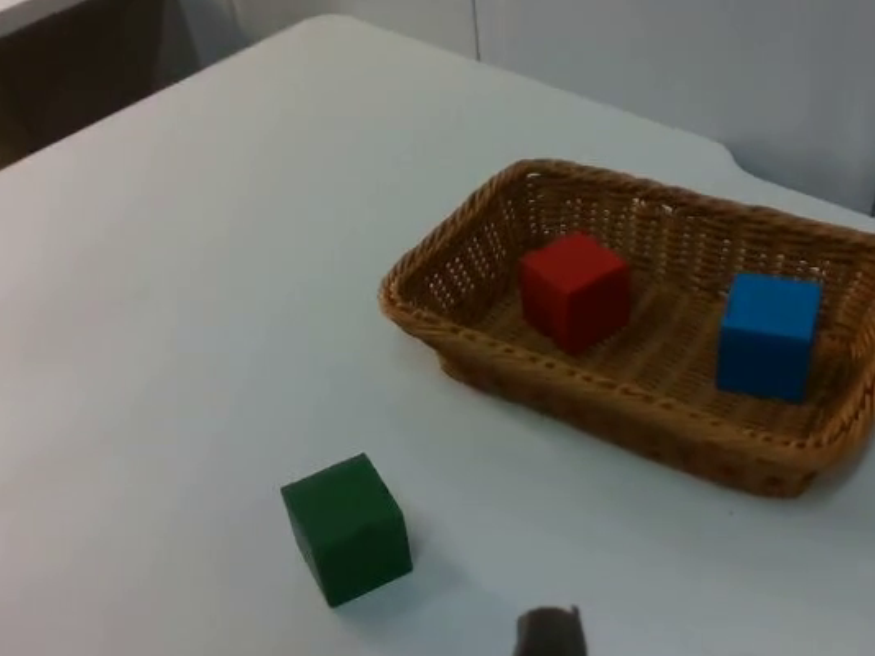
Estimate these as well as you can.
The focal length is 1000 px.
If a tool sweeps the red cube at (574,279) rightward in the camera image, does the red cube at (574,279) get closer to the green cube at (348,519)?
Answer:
no
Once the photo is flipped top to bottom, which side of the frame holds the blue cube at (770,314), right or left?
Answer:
right
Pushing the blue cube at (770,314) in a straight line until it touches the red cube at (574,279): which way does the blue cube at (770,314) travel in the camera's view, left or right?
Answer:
left
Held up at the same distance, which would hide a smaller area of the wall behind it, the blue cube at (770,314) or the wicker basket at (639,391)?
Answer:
the blue cube
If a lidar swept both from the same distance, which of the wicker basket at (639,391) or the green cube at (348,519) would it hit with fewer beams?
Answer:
the green cube
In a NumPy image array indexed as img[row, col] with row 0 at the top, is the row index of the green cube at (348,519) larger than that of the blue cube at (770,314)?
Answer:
yes
